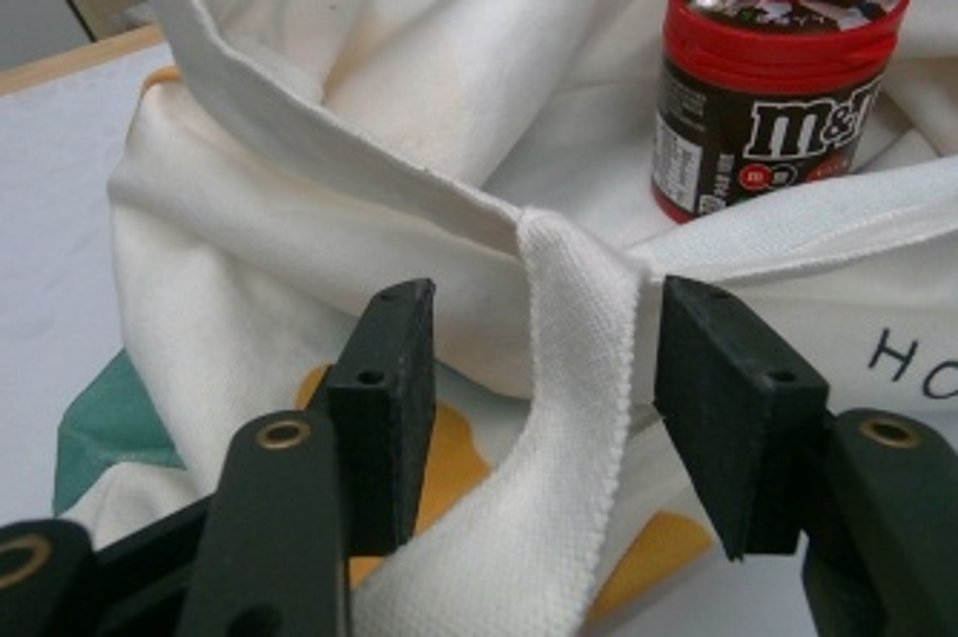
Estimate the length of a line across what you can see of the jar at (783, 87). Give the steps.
Real size: about 5.8 cm
Edges: (665, 77), (876, 95)
Size in pixels = sqrt((876 - 665)^2 + (95 - 77)^2) = 212 px
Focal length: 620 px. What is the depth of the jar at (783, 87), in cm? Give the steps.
Depth = focal length * real size / size in pixels = 620 * 5.8 / 212 = 17.0 cm
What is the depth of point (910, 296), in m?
0.13
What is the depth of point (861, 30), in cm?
15.8
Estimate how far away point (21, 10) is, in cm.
111.8
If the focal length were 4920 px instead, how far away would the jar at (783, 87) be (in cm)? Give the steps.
Depth = focal length * real size / size in pixels = 4920 * 5.8 / 212 = 134.6 cm
